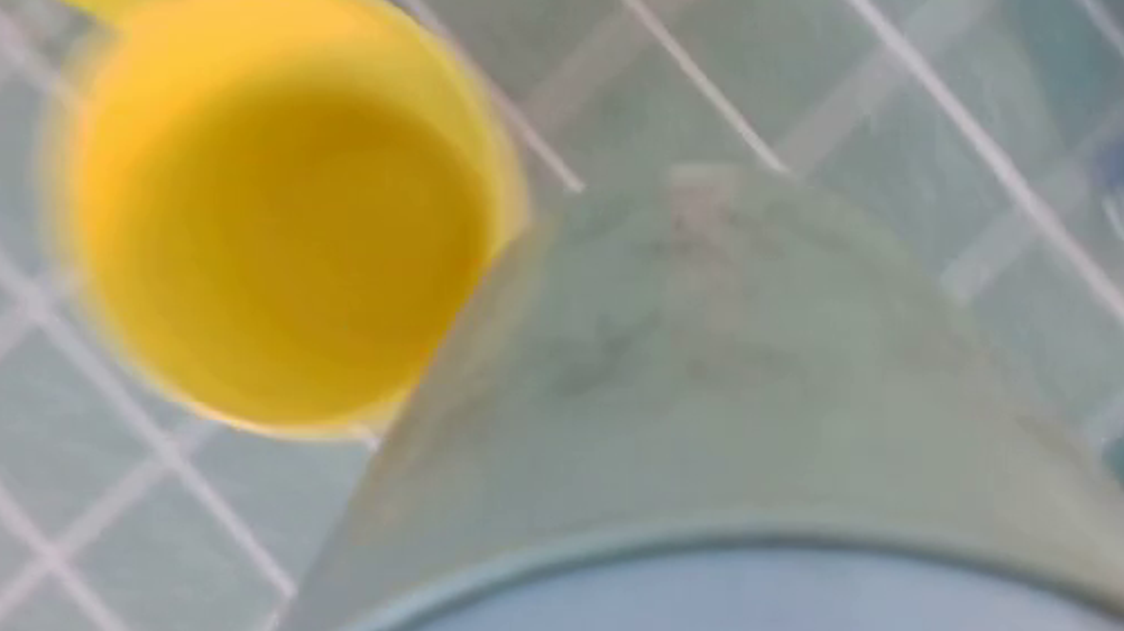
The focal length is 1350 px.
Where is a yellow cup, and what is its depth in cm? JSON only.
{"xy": [274, 205], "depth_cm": 30.0}
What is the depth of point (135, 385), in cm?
32.3
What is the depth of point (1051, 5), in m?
0.318
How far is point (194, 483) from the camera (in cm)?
32.4
